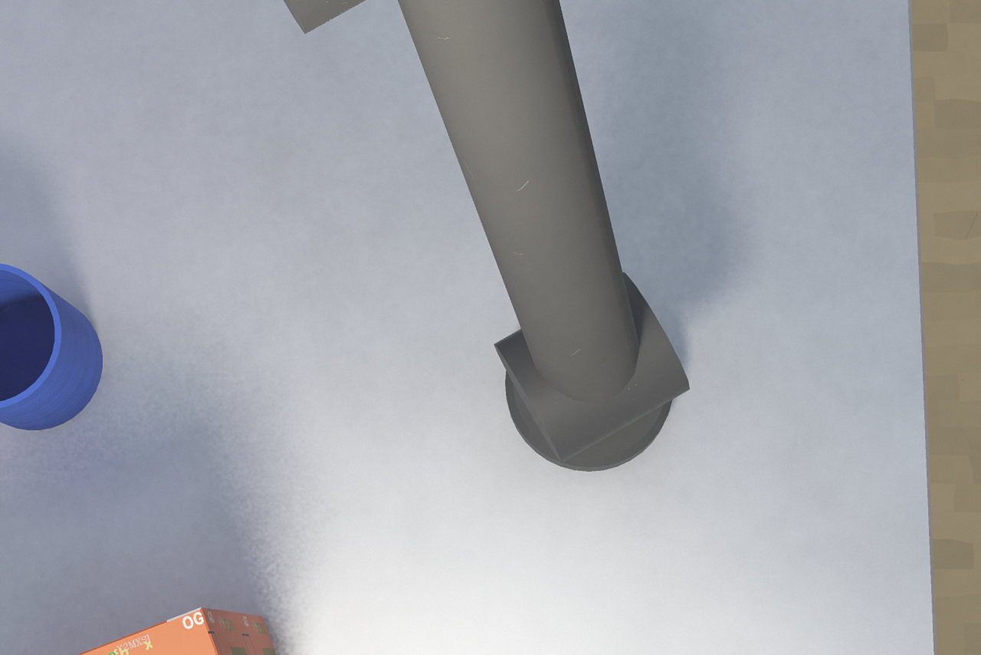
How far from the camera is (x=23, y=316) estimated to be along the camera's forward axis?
1231 millimetres

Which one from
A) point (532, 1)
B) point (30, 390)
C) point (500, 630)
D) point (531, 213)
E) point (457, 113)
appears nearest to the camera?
point (532, 1)

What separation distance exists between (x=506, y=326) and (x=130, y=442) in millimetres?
202

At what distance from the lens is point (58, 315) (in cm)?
112.8

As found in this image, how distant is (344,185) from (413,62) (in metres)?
0.075

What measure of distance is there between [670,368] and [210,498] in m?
0.265

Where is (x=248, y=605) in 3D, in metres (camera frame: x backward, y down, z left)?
(-1.211, 0.141, 0.123)

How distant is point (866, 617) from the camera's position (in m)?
1.202

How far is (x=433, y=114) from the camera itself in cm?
124.4

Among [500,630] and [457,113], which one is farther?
[500,630]

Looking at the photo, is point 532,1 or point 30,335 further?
point 30,335

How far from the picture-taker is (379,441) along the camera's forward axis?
48.07 inches

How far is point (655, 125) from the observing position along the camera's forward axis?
4.067 ft

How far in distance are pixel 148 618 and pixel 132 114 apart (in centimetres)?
26.2

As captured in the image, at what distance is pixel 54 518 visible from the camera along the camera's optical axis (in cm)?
122.0

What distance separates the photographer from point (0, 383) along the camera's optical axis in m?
1.226

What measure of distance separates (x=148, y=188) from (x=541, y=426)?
0.870 ft

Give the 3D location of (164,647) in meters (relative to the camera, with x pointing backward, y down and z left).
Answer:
(-0.997, 0.134, 0.136)

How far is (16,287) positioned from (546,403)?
284 millimetres

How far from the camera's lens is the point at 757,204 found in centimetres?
123.3

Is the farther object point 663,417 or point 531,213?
point 663,417

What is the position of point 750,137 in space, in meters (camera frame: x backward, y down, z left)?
(-1.238, -0.098, -0.135)

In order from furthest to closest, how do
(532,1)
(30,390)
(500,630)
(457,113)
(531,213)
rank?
(500,630), (30,390), (531,213), (457,113), (532,1)
